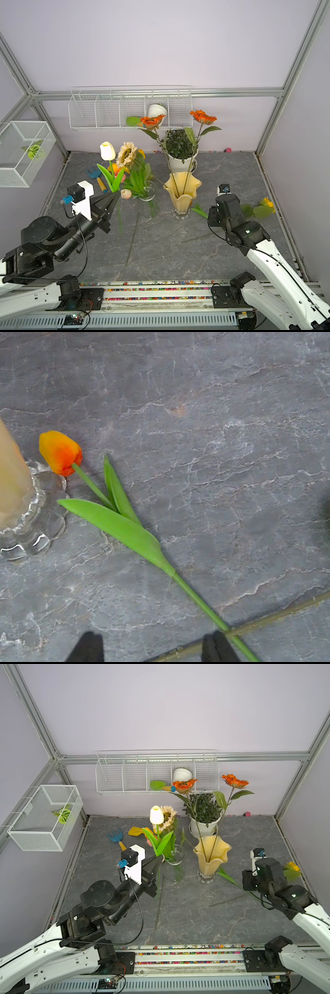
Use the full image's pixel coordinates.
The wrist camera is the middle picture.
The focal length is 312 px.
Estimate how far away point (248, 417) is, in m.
0.315
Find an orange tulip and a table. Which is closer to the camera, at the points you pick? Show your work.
Orange tulip: pixel (60, 451), depth ≈ 27.9 cm
Table: pixel (280, 397), depth ≈ 32.1 cm
Compare the depths: 27.9 < 32.1
Closer: orange tulip
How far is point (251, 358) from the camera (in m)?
0.340
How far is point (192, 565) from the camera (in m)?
0.269
